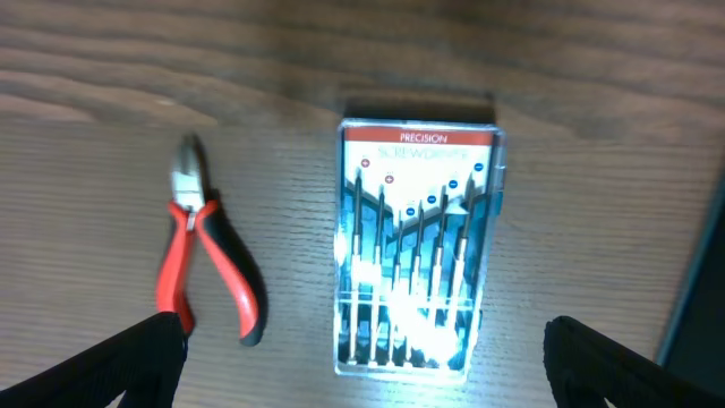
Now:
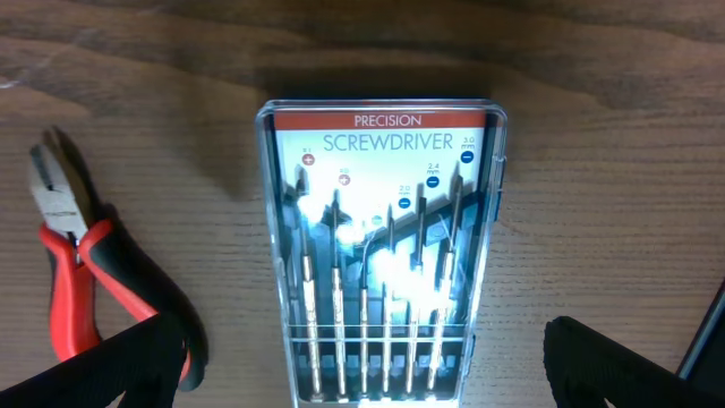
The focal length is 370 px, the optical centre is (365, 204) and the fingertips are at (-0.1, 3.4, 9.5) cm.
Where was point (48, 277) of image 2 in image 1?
[164, 242]
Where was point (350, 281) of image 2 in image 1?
[387, 257]
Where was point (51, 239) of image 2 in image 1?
[176, 210]
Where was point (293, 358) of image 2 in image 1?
[337, 322]
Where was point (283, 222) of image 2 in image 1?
[343, 208]
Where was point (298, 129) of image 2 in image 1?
[360, 141]
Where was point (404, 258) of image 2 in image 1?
[430, 241]
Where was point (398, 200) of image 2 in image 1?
[427, 196]
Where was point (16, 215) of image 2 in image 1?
[152, 195]
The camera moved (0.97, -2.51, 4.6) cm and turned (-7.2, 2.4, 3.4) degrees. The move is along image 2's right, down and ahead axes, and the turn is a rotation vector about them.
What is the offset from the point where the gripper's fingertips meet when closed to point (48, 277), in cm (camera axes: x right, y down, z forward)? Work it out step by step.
Same point in image 1: (164, 242)
Lens distortion: small
Corrected for the turn = (164, 242) rotated by (7.2, -2.4, -3.4) degrees = (146, 208)
Shift in x = 146 - 48 = 98 px
Pixels from centre = 146 - 365 = -219 px
Depth = (focal length * move right - pixels from centre * move ahead) / shift = (370 * 0.97 - (-219) * 4.6) / 98 = (358.9 - (-1007.4)) / 98 = 1366.3 / 98 = 13.9 cm
Right of the camera: about -12.1 cm
Down from the camera: about 2.8 cm
From the fingertips = (right, down, depth) - fingertips = (-12.1, 2.8, 13.9) - (-0.1, 3.4, 9.5) = (-12.0, -0.6, 4.4) cm
Between the fingers? no
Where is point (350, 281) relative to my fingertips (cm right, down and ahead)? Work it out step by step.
Same point in image 1: (387, 257)
Lens distortion: small
Corrected for the turn = (387, 257) rotated by (7.2, -2.4, -3.4) degrees = (373, 209)
Shift in y = 209 - 281 = -72 px
Pixels from centre = 209 - 204 = 5 px
Depth = (focal length * move down - pixels from centre * move ahead) / shift = (370 * (-2.51) - 5 * 4.6) / (-72) = (-928.7 - 23) / (-72) = -951.7 / (-72) = 13.2 cm
Right of the camera = (x - centre x) * depth / focal length = (350 - 365) * 13.2 / 370 = -0.5 cm
Down from the camera = (y - centre y) * depth / focal length = (281 - 204) * 13.2 / 370 = 2.7 cm
From the fingertips = (right, down, depth) - fingertips = (-0.5, 2.7, 13.2) - (-0.1, 3.4, 9.5) = (-0.4, -0.7, 3.7) cm
Between the fingers? no
